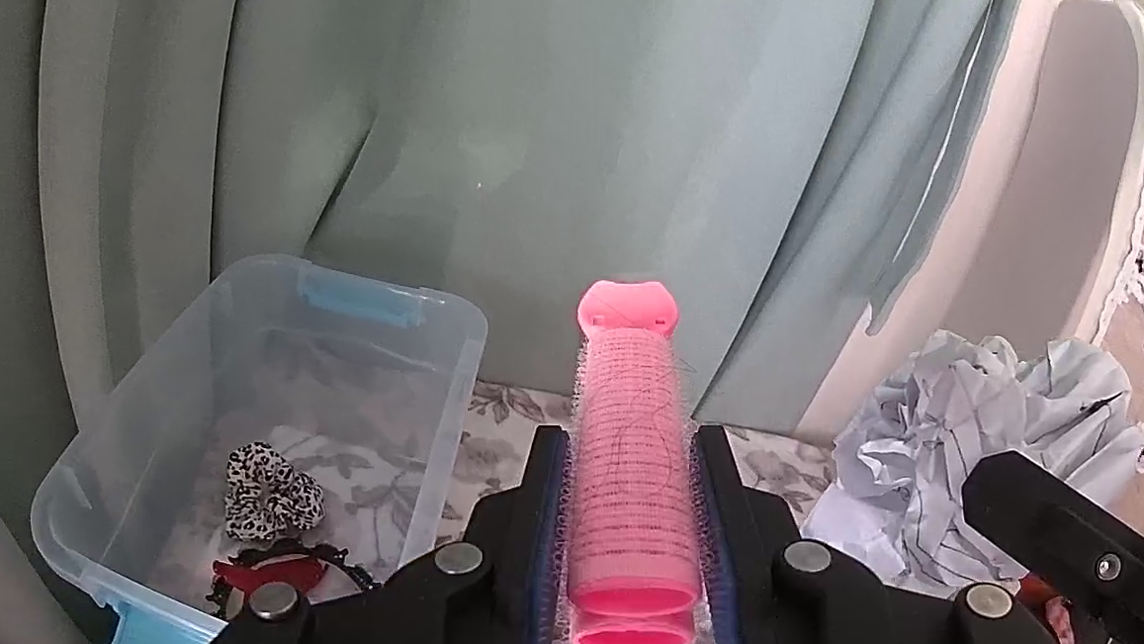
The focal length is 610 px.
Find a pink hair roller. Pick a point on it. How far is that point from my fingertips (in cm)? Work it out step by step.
Where the fingertips would meet: at (619, 447), depth ≈ 13.1 cm
Pink hair roller: at (634, 574), depth ≈ 9.0 cm
Ahead = object depth − fingertip depth = 9.0 − 13.1 = -4.1 cm
Right of the fingertips ≈ 0.2 cm
Down from the fingertips ≈ 1.1 cm
Straight-line distance = √(ahead² + right² + down²) = √((-4.1)² + 0.2² + 1.1²) = 4.2 cm
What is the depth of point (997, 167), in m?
0.495
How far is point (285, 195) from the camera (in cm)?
40.8
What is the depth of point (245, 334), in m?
0.397
